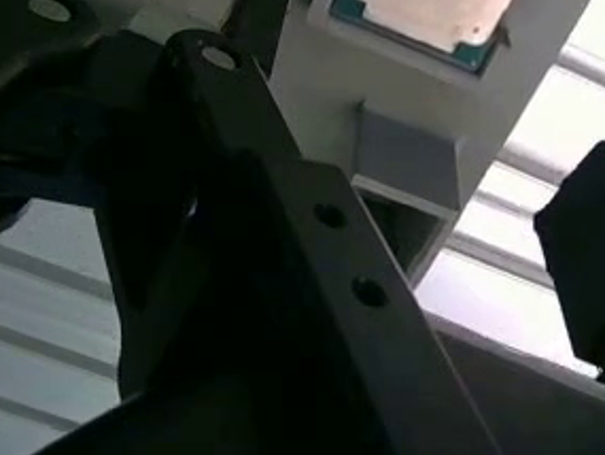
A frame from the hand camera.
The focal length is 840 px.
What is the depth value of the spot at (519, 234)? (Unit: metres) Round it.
Approximately 0.29 m
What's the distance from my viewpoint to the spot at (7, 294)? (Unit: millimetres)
Approximately 335 mm
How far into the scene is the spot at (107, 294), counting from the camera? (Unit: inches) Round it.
Approximately 13 in
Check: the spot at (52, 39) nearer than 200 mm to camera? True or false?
True
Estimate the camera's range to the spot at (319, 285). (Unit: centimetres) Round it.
Approximately 8 cm
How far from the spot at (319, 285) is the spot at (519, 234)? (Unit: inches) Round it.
Approximately 9 in
